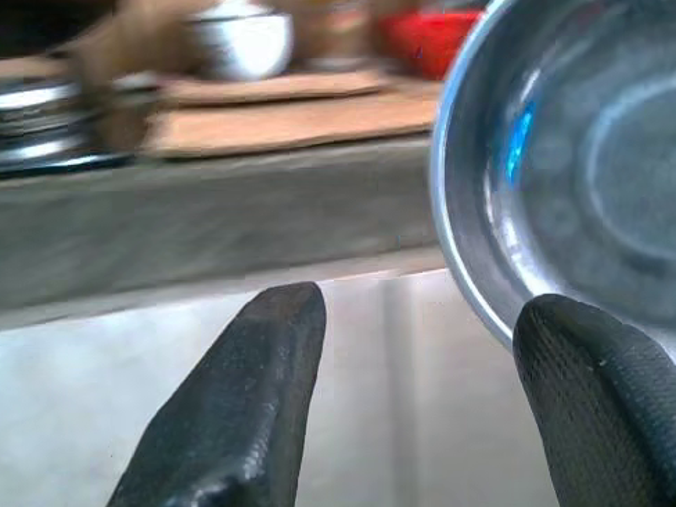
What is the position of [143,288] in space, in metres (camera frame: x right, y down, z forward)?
(-0.119, 0.022, 0.360)

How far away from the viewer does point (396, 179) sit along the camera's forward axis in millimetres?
340

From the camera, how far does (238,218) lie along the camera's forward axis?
0.344 meters

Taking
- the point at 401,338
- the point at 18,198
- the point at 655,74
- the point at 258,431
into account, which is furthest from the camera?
the point at 401,338

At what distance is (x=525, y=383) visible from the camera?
97 millimetres

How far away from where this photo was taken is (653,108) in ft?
0.582

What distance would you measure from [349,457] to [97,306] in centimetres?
22.0

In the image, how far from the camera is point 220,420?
6.2cm

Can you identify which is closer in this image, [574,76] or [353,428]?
[574,76]

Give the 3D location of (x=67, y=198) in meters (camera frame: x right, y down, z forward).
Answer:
(-0.150, -0.030, 0.328)

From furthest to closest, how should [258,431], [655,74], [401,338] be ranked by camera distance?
[401,338]
[655,74]
[258,431]

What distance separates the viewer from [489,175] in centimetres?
19.2

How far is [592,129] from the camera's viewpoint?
0.606 ft

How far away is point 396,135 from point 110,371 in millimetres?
244

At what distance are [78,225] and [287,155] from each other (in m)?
0.125

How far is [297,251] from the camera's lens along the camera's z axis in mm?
358

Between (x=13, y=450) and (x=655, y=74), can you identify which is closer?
(x=655, y=74)

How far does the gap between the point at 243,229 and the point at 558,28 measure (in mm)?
220

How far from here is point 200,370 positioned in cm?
7.0

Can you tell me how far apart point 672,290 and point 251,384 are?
161mm

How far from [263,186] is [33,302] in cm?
15.8

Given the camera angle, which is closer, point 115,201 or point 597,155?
point 597,155

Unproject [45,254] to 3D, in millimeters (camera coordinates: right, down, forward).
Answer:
(-169, 1, 343)
